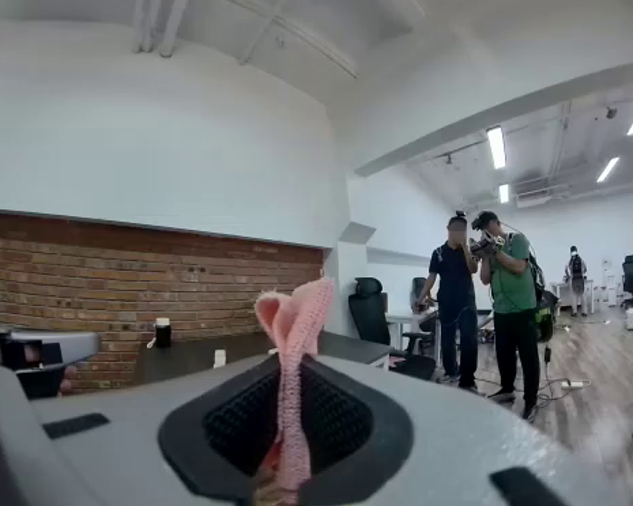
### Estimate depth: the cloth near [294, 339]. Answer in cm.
Looks like 10.2 centimeters.

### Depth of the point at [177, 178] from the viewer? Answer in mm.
Close to 1006 millimeters.

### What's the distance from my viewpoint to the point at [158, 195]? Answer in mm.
Approximately 928 millimeters.

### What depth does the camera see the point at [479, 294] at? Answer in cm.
About 345.1 centimeters from the camera.

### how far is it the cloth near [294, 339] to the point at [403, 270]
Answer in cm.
My estimate is 326.5 centimeters.

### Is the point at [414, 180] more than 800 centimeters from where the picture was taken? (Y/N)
N

